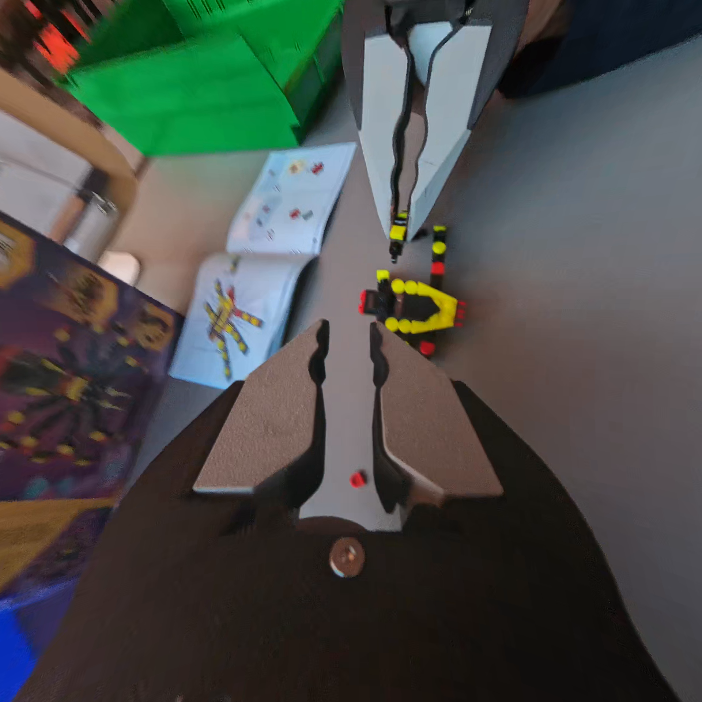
(1) quick check: the green bin seen at [190, 76] or the point at [425, 26] closer to cam? Answer in a sentence.
Solution: In the comparison between the green bin seen at [190, 76] and the point at [425, 26], the closer to the camera is the point at [425, 26].
(2) Need depth of the point at [422, 265] from the camera. Give it in inches. Answer in a sentence.
Solution: From where the picture was taken, the point at [422, 265] is about 8.6 in away.
(3) is the point at [519, 550] closer than 4 in to the camera
Solution: Yes.
(4) From the camera, how far is the point at [643, 285] (inches)? Answer in a sentence.
Solution: The point at [643, 285] is at a depth of 6.7 in.
(5) Kindly provide the distance between the green bin seen at [190, 76] and the point at [699, 150]. Give it in inches. Answer in a sentence.
Solution: Measured in 3D, the distance from the green bin seen at [190, 76] to the point at [699, 150] is 15.7 in.
